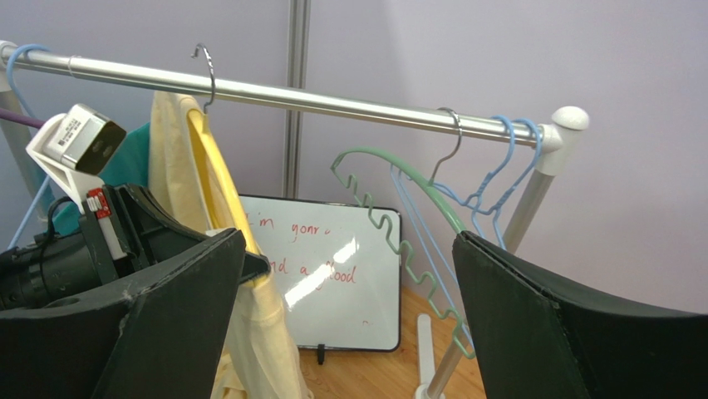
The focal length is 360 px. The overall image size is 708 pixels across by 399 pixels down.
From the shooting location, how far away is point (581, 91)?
519 mm

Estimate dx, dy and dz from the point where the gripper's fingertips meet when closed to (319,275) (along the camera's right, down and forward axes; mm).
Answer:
(-62, 143, 586)

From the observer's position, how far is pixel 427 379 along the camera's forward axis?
2.210 ft

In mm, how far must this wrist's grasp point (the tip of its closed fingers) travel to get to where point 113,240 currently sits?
176

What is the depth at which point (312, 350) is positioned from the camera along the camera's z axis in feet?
2.331

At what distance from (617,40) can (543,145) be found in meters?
0.286

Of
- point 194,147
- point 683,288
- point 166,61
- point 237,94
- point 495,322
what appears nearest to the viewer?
point 495,322

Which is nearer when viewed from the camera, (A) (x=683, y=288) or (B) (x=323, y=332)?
(A) (x=683, y=288)

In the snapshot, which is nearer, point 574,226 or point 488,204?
point 574,226

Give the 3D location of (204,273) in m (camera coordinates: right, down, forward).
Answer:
(-0.046, 0.024, 0.112)

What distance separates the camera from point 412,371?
70.3cm

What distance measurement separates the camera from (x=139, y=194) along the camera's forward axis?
25.2cm

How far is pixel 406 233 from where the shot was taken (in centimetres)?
82.8

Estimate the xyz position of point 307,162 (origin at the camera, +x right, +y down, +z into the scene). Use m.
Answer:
(-0.114, -0.092, 0.956)

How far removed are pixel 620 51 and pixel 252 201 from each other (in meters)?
0.674

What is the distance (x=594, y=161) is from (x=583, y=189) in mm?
47

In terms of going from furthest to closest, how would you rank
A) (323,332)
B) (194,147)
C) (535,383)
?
(323,332) > (194,147) > (535,383)

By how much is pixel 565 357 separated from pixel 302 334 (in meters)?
0.680

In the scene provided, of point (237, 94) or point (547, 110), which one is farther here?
point (547, 110)

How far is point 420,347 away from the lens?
2.400ft

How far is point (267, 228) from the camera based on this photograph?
0.751 m

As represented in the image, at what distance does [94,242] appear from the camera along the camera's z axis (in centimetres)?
22.8

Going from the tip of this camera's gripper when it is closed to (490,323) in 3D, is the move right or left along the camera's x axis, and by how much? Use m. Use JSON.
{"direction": "right", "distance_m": 0.044}

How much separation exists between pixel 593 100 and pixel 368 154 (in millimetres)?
435

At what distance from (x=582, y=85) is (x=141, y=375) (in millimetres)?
616

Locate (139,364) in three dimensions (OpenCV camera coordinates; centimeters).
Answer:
(-4.7, 3.7, 7.8)

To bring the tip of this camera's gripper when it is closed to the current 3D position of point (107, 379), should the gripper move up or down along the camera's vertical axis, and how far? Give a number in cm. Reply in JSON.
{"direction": "down", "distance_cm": 1.8}
